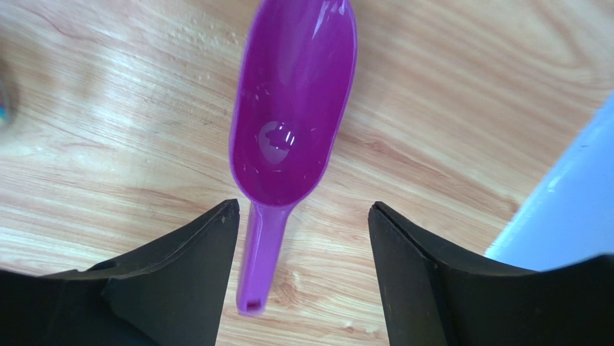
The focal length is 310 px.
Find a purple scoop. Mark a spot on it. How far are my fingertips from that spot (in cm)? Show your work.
Where the fingertips would meet: pixel (301, 207), depth: about 14.9 cm
Purple scoop: pixel (295, 108), depth: about 18.5 cm
Forward = object depth - fingertip depth = 18.5 - 14.9 = 3.6 cm
Right of the fingertips: about -0.4 cm
Down from the fingertips: about -5.5 cm
Straight-line distance = sqrt(forward^2 + right^2 + down^2) = sqrt(3.6^2 + (-0.4)^2 + (-5.5)^2) = 6.6 cm
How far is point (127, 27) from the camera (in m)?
0.177
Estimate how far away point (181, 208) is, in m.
0.226
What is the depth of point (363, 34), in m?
0.193
